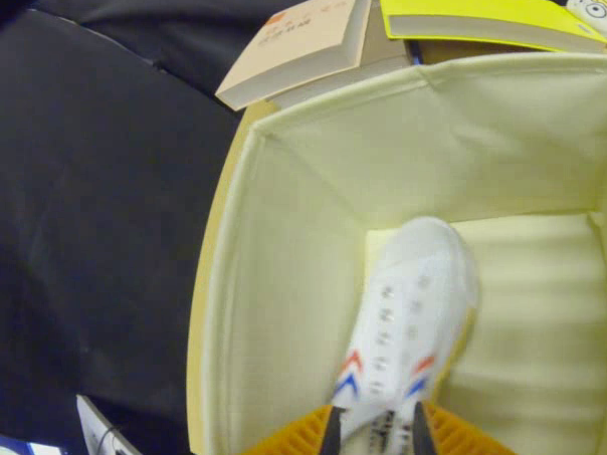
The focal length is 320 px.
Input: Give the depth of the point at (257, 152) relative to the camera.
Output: Roughly 16 centimetres.
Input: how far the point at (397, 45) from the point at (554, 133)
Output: roughly 22 centimetres
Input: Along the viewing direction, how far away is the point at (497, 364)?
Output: About 17 centimetres.
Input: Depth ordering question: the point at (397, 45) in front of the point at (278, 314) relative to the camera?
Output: Nope
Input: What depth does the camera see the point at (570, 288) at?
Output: It's about 15 centimetres away.
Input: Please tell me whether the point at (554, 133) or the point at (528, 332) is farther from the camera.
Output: Probably the point at (528, 332).
